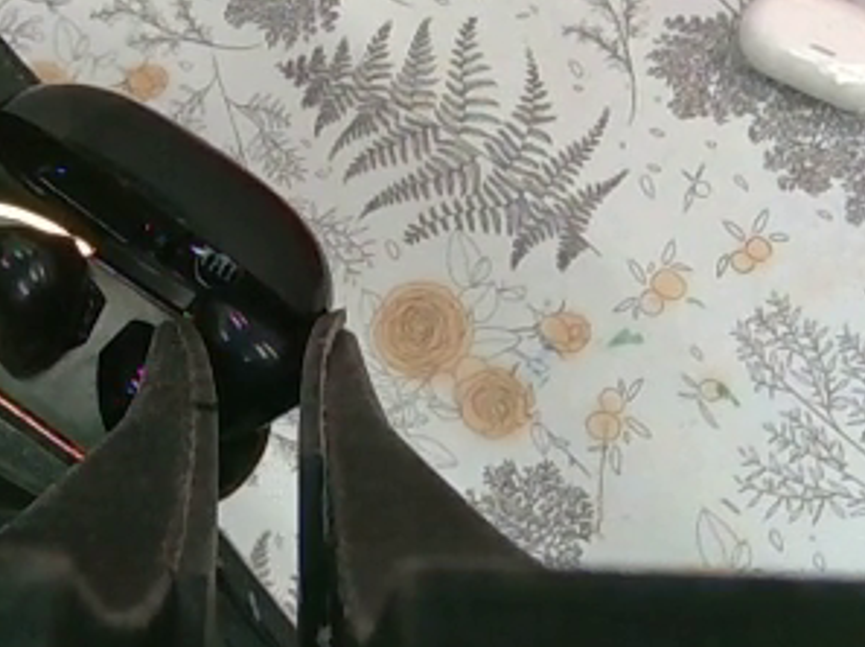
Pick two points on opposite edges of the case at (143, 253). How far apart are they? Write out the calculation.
Real span ≈ 4.5 cm
Edges: (51, 439), (199, 142)
Span in the image = √((199 - 51)² + (439 - 142)²) = 332 px
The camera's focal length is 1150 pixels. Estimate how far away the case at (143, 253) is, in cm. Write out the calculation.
Distance from the camera = focal length · real span / span in the image = 1150 · 4.5 / 332 = 15.6 cm
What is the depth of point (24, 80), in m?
0.168
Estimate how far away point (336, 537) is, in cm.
8.2
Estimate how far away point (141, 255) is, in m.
0.152
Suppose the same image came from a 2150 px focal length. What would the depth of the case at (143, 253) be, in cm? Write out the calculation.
Distance from the camera = focal length · real span / span in the image = 2150 · 4.5 / 332 = 29.1 cm
